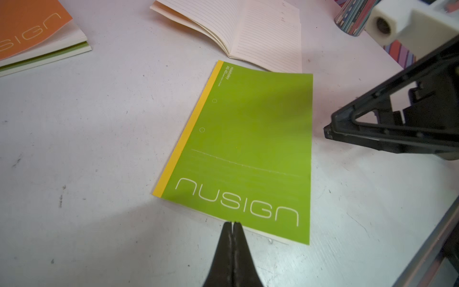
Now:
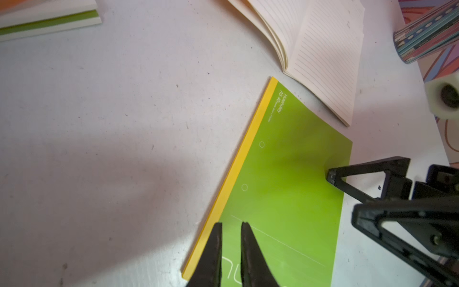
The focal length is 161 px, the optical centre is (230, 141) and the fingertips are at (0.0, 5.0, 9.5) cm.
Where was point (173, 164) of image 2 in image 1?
[143, 121]
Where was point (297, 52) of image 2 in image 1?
[237, 42]
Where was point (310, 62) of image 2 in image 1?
[251, 47]
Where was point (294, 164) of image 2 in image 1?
[249, 110]
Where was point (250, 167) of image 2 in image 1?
[206, 116]
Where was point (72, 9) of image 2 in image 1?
[71, 42]
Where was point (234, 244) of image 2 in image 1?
[197, 169]
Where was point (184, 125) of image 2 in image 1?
[150, 97]
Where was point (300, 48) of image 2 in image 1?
[239, 39]
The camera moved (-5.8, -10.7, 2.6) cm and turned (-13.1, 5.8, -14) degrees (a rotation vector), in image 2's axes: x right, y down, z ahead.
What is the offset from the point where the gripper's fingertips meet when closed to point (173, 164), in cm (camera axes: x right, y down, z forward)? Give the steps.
Match in image 1: (143, 121)
Lens distortion: small
With the camera's turn undone = (143, 121) rotated by (13.1, -5.8, 14) degrees = (126, 53)
Shift in y = 53 - 164 = -111 px
Pixels from centre = 53 - 141 = -88 px
Depth = (focal length × move down - pixels from centre × move ahead) / shift = (161 × (-10.7) - (-88) × 2.6) / (-111) = (-1722.7 - (-228.8)) / (-111) = -1493.9 / (-111) = 13.5 cm
Right of the camera = (x - centre x) × depth / focal length = (173 - 230) × 13.5 / 161 = -4.8 cm
Down from the camera = (y - centre y) × depth / focal length = (164 - 141) × 13.5 / 161 = 1.9 cm
Offset = (right, down, depth) - fingertips = (-4.8, 1.9, 13.5) - (0.0, 5.0, 9.5) = (-4.8, -3.1, 4.0) cm
Between the fingers? no
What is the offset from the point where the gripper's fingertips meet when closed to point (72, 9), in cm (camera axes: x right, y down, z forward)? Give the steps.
Match in image 1: (71, 42)
Lens distortion: small
With the camera's turn undone = (71, 42) rotated by (13.1, -5.8, 14) degrees = (34, -94)
Shift in y = -94 - 9 = -103 px
Pixels from centre = -94 - 141 = -235 px
Depth = (focal length × move down - pixels from centre × move ahead) / shift = (161 × (-10.7) - (-235) × 2.6) / (-103) = (-1722.7 - (-611)) / (-103) = -1111.7 / (-103) = 10.8 cm
Right of the camera ≈ -10.6 cm
Down from the camera ≈ -8.3 cm
Offset = (right, down, depth) - fingertips = (-10.6, -8.3, 10.8) - (0.0, 5.0, 9.5) = (-10.6, -13.3, 1.3) cm
Between the fingers? no
